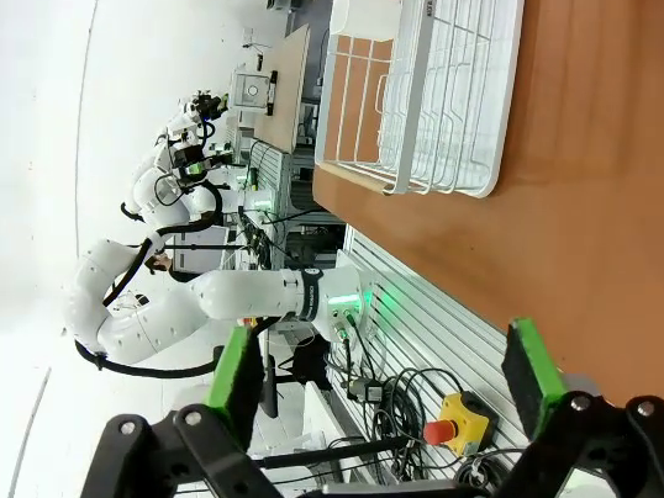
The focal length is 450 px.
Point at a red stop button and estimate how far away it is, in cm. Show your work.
Pixel: (447, 428)
Endpoints: (423, 433), (456, 433)
Size in the image = 456 − 423 = 33 px
Actual size ≈ 4.9 cm
Distance = focal length × actual size / size in the image = 450 × 4.9 / 33 = 66.8 cm
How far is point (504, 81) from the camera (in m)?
0.52
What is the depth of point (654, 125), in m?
0.34
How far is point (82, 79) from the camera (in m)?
4.05
